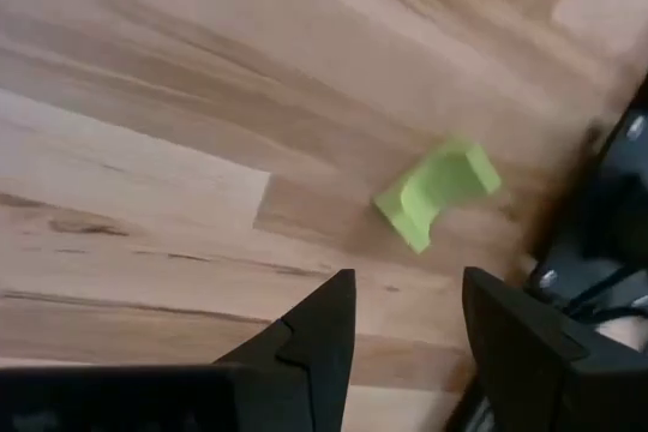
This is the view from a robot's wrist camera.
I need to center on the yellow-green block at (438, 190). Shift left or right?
right
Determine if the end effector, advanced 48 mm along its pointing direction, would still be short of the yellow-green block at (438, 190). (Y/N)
Y
